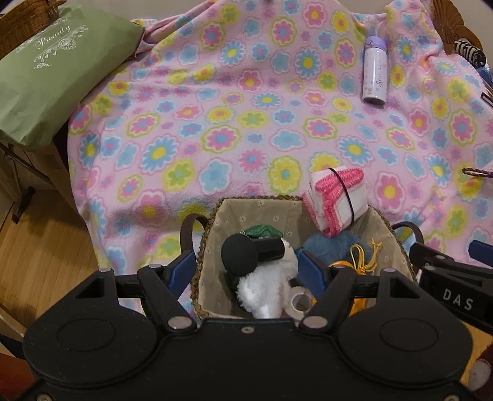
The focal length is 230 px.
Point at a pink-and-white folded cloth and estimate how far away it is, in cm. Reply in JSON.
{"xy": [335, 197], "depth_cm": 25.5}
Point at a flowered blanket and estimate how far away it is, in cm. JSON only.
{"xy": [234, 130], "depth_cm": 39.9}
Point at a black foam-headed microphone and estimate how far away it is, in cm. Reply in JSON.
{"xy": [243, 256], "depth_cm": 19.0}
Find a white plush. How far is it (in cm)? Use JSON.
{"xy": [262, 283], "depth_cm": 19.0}
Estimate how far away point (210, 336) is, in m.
0.055
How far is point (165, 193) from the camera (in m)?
0.321
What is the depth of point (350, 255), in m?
0.267
